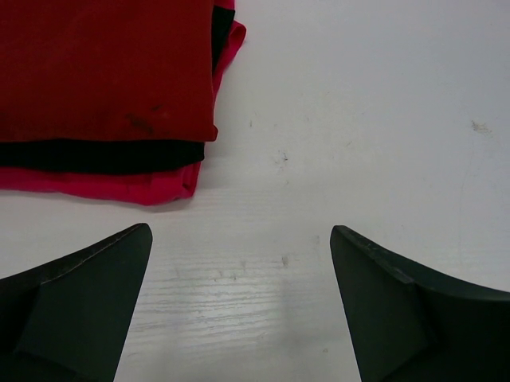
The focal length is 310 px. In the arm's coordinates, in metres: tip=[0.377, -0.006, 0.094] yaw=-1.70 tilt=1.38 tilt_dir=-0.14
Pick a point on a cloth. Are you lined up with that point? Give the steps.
Cloth: pixel (94, 69)
Spot straight below the gripper: (234, 272)
Offset right in the picture ≈ -0.088 m
Offset up in the picture ≈ 0.092 m
Picture right, in the arm's axes = (cos(yaw), sin(yaw)) = (cos(-1.70), sin(-1.70)) = (-0.129, -0.992)
Picture up, in the arm's axes = (-sin(yaw), cos(yaw)) = (0.992, -0.129)
Move = offset right × picture right + offset up × picture up = -0.088 × (-0.129, -0.992) + 0.092 × (0.992, -0.129) = (0.103, 0.075) m
Goal = tip + move = (0.377, -0.006) + (0.103, 0.075) = (0.480, 0.069) m
Distance to move = √(0.103² + 0.075²) = 0.127 m
Lined up (within 0.02 m)? 0.127 ≥ 0.02, so no
